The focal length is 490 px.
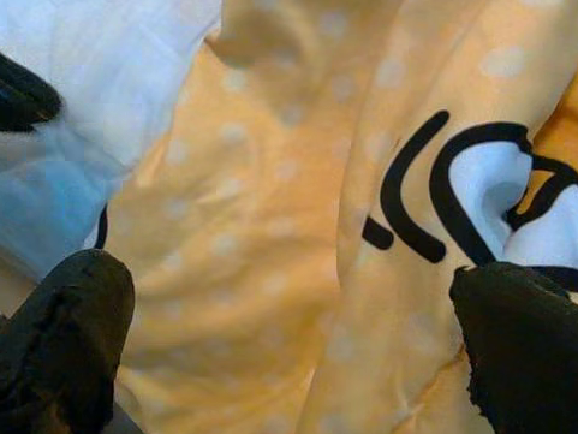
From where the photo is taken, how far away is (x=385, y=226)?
0.138 metres

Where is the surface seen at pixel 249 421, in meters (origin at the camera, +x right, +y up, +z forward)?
(-0.018, -0.090, 0.209)

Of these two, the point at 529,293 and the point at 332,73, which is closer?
the point at 529,293

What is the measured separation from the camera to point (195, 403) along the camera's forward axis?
0.241 metres

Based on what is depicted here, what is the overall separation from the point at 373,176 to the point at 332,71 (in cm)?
5.7

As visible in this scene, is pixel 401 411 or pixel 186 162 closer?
pixel 401 411

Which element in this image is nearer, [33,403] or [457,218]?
[33,403]

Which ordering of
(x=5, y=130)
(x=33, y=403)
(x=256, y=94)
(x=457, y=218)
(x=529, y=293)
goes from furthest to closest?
(x=256, y=94)
(x=5, y=130)
(x=457, y=218)
(x=529, y=293)
(x=33, y=403)

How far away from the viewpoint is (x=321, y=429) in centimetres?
14.4

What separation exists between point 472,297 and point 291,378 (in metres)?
0.125

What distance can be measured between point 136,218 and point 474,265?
155mm

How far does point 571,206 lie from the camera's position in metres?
0.132

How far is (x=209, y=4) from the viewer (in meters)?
0.264

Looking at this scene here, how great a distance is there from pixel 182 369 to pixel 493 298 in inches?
7.24

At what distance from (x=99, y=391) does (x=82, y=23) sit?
25.0 cm

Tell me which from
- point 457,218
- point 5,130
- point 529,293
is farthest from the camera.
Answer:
point 5,130

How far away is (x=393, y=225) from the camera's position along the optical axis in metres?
0.136

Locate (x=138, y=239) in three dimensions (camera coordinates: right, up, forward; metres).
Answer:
(-0.070, -0.011, 0.222)

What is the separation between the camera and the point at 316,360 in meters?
0.198

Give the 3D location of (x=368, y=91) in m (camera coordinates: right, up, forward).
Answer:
(0.028, 0.045, 0.178)

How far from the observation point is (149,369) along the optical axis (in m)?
0.259

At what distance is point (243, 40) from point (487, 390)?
0.168m

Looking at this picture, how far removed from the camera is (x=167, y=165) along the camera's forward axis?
0.218m
